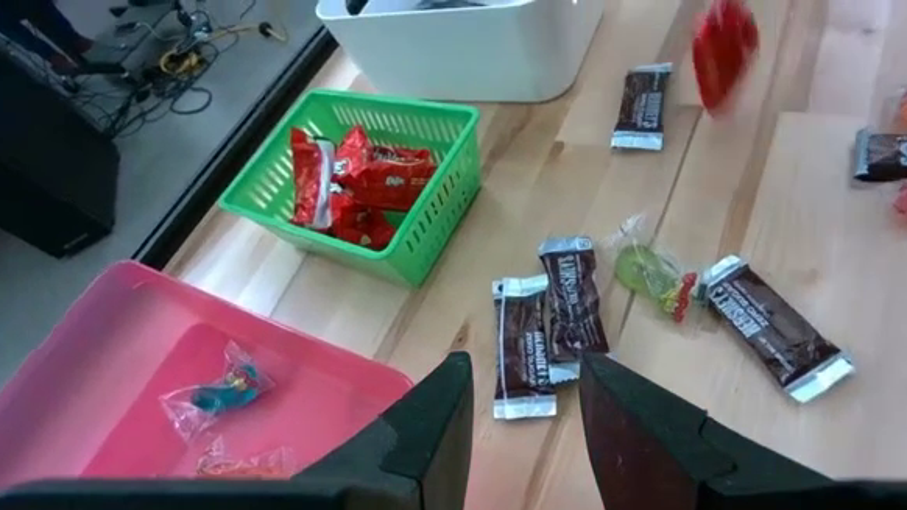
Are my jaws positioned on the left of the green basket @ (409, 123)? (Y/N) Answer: N
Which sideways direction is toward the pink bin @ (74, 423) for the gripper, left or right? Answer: left
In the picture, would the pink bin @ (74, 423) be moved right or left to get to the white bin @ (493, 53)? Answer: right
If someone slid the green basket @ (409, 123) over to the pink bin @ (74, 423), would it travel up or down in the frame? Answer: down
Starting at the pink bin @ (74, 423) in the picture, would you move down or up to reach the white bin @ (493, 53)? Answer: up
